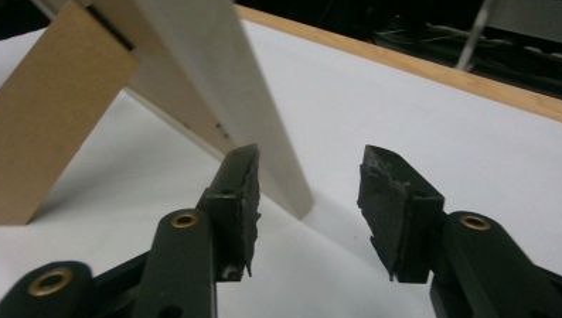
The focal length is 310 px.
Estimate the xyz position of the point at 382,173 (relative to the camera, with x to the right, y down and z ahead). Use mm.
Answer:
(29, 4, 87)

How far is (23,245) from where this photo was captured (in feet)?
0.69

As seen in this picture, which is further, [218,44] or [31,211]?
[31,211]

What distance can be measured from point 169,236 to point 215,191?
0.61 inches

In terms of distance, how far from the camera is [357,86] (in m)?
0.34

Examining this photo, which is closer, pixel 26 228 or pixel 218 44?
pixel 218 44

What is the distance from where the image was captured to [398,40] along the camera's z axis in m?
1.80

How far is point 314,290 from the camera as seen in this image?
0.18 m

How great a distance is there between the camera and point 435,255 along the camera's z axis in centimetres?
7.2

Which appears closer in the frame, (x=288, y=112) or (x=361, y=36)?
(x=288, y=112)

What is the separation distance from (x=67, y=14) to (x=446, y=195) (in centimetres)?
26.6

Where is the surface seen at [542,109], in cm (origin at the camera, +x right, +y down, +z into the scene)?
(29.1, -5.5, 34.0)

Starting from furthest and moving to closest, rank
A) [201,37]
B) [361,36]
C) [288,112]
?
[361,36] → [288,112] → [201,37]

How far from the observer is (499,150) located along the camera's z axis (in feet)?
0.88

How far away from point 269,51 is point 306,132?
17.3cm

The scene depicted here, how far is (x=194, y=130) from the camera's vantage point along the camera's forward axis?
268 millimetres

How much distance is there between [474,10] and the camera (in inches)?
65.73

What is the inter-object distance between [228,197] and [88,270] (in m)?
0.03

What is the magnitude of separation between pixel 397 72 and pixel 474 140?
0.13 m

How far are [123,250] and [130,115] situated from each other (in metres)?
0.16

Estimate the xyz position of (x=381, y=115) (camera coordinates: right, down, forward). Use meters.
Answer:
(0.100, -0.044, 0.306)

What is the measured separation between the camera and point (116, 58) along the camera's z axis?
0.547 feet

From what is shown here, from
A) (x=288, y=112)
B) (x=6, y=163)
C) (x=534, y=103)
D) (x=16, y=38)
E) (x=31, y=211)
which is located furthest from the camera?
(x=16, y=38)
